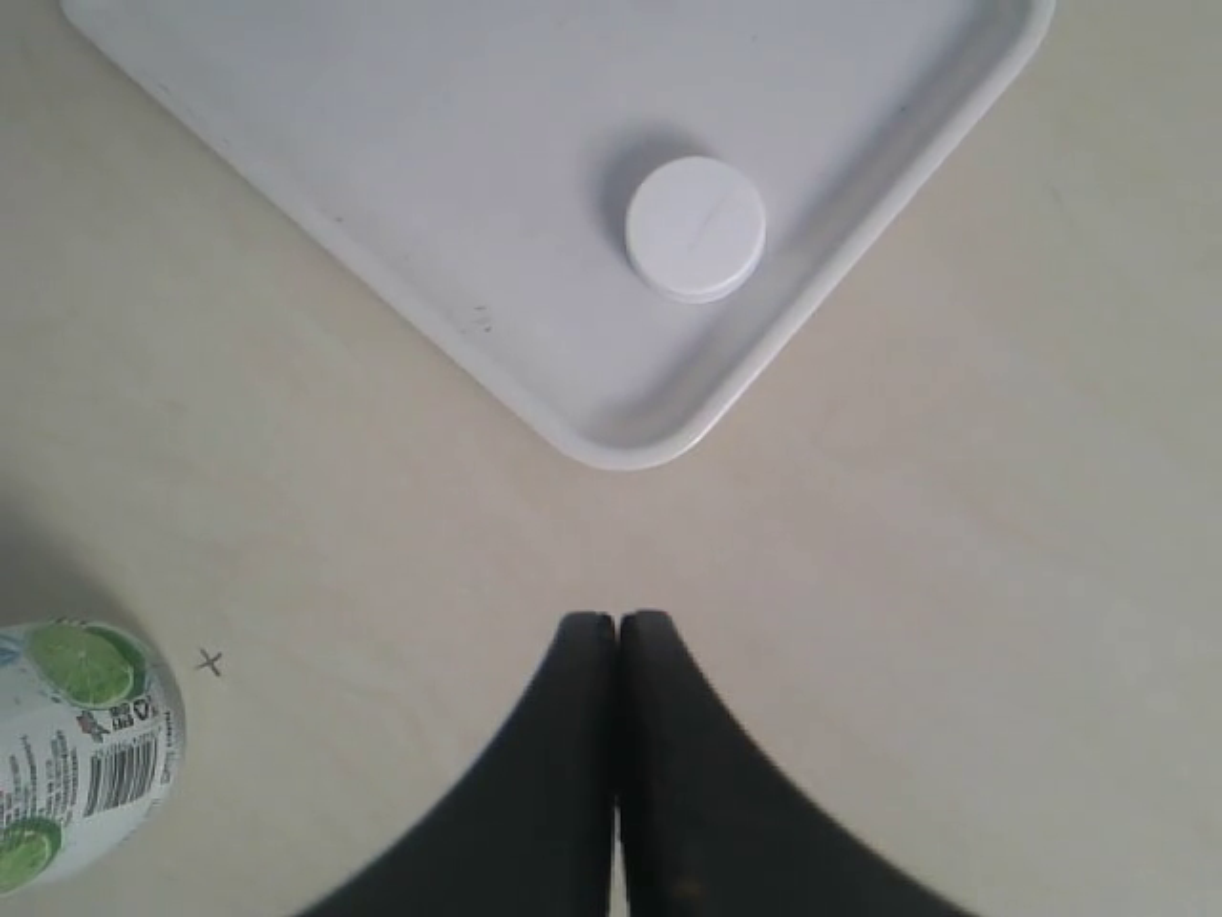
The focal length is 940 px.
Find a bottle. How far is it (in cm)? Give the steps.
Location: (90, 702)
Edges: (92, 623), (92, 860)
Size in pixels = 860 - 623 = 237 px
Real size ≈ 6.6 cm
Depth = focal length · real size / size in pixels = 940 · 6.6 / 237 = 26.2 cm
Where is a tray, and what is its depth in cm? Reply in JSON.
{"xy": [464, 148], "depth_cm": 29.0}
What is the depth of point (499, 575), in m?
0.281
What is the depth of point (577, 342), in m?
0.282
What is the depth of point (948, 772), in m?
0.260
